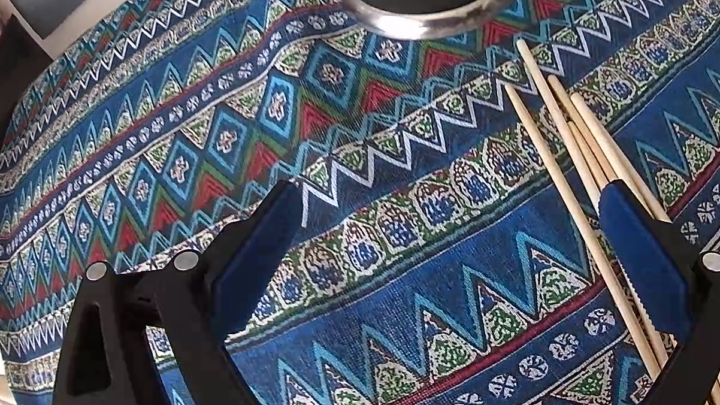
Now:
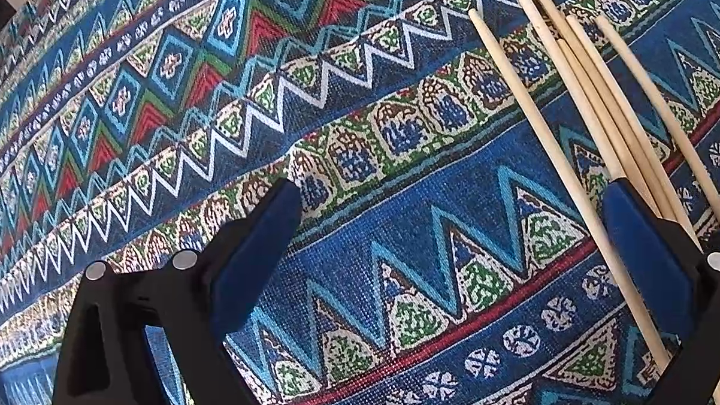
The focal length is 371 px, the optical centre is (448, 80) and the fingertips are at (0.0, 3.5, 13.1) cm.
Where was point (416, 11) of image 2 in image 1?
[445, 100]
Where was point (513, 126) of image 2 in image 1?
[528, 199]
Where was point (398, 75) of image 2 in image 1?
[433, 158]
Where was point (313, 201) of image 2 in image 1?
[365, 262]
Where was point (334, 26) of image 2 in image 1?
[375, 113]
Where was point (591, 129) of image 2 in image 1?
[593, 200]
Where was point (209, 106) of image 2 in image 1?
[268, 182]
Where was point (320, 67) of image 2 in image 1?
[366, 152]
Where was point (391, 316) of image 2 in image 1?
[430, 351]
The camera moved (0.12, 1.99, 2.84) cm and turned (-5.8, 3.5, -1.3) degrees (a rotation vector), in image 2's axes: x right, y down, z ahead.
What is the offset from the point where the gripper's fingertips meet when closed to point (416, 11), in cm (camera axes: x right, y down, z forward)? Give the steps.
Match in image 1: (445, 100)
Lens distortion: small
Without the rotation = (445, 100) rotated by (5.8, -3.5, 1.3) degrees = (422, 62)
Disparity in y = 62 − 11 = 51 px
Pixels from centre = 62 − 80 = -18 px
Depth = (focal length × move down − pixels from centre × move ahead) ÷ disparity = (371 × 1.99 − (-18) × 2.84) ÷ 51 = (738.29 − (-51.12)) ÷ 51 = 789.41 ÷ 51 = 15.5 cm
Right of the camera = (x − centre x) × depth ÷ focal length = (416 − 448) × 15.5 ÷ 371 = -1.3 cm
Down from the camera = (y − centre y) × depth ÷ focal length = (11 − 80) × 15.5 ÷ 371 = -2.9 cm
From the fingertips = (right, down, depth) − fingertips = (-1.3, -2.9, 15.5) − (0.0, 3.5, 13.1) = (-1.3, -6.4, 2.4) cm
Is that point where the fingertips would close? no
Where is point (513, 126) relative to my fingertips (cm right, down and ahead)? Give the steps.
Match in image 1: (528, 199)
Lens distortion: too large to triangulate
Depth by eye ≈ 12.6 cm
Right of the camera = (x − centre x) × depth ÷ focal length = (513 − 448) × 12.6 ÷ 371 = 2.2 cm
Down from the camera = (y − centre y) × depth ÷ focal length = (126 − 80) × 12.6 ÷ 371 = 1.6 cm
From the fingertips = (right, down, depth) − fingertips = (2.2, 1.6, 12.6) − (0.0, 3.5, 13.1) = (2.2, -1.9, -0.5) cm
Is that point where the fingertips would close? no
